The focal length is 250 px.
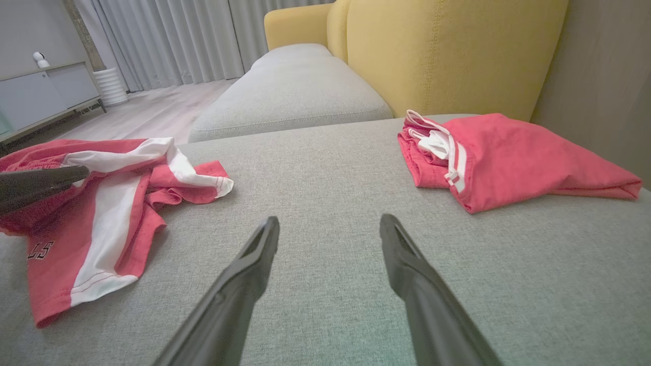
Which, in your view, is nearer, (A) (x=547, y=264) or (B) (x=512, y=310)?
(B) (x=512, y=310)

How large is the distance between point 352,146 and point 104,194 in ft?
0.917

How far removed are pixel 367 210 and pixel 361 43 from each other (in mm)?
1064

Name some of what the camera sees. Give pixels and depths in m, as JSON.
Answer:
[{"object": "yellow upholstered backrest", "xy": [448, 50], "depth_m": 0.506}]

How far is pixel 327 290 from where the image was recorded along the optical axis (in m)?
0.174

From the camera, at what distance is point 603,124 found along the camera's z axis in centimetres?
46.2

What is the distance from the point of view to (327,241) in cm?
20.6

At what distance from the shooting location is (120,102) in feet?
9.290

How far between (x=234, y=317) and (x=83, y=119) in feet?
11.367

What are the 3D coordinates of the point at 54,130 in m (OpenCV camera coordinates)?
(-2.491, -0.666, 2.172)

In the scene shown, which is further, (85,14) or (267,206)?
(85,14)

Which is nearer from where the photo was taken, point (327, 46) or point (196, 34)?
point (327, 46)

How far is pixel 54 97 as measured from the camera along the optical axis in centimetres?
198.0

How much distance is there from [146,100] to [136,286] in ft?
11.315

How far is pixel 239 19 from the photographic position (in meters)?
3.112

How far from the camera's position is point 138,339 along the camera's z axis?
15.8cm

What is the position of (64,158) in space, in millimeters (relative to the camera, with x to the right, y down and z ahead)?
(-244, -42, 223)

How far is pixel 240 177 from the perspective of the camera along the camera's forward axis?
292mm
